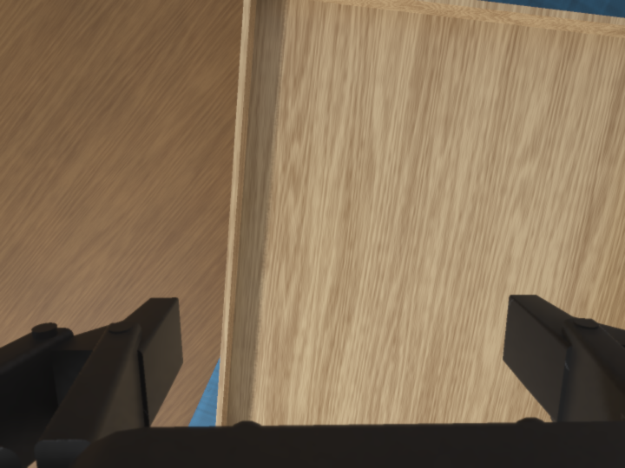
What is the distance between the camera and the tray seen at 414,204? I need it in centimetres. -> 30.3 centimetres
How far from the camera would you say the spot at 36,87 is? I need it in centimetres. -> 28.7 centimetres
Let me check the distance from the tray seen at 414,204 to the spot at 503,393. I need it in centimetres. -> 15.2 centimetres
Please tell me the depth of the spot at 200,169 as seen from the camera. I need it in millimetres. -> 300 millimetres
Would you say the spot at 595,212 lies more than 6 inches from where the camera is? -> yes
